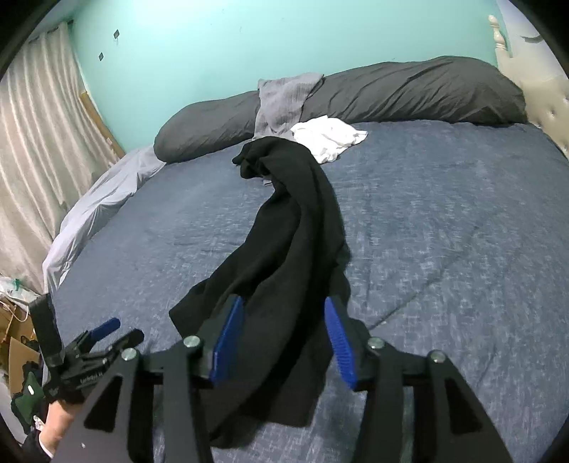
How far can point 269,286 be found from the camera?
244mm

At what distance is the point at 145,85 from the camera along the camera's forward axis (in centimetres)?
93.2

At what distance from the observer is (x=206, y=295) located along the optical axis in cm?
29.7

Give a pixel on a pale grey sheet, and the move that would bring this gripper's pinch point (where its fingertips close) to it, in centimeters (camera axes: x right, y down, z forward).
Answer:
(99, 206), offset (-88.5, -22.0, 61.6)

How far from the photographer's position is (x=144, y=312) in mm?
350

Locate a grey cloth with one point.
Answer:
(284, 100)

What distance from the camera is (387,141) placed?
53.8 cm

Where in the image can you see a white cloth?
[327,137]

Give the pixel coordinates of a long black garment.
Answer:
[294,228]

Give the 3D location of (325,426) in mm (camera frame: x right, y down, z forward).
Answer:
(43, 192, 169)

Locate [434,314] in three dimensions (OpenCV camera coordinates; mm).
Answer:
(181, 84, 209)

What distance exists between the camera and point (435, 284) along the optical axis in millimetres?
233

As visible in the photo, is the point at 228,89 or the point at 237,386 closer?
the point at 237,386

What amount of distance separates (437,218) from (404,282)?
14.9 cm

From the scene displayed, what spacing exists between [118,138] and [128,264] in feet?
5.303

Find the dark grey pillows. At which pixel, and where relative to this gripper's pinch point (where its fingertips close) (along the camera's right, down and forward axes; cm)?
(408, 93), offset (41.9, -55.1, 38.4)

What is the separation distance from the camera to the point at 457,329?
183 millimetres

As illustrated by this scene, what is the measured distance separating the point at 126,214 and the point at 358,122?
101.5 cm

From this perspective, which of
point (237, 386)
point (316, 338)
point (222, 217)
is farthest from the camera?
point (222, 217)

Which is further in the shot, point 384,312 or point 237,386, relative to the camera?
point 384,312

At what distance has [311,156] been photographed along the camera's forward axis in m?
0.483

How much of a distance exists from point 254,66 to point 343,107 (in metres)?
0.570

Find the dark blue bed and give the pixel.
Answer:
(444, 249)
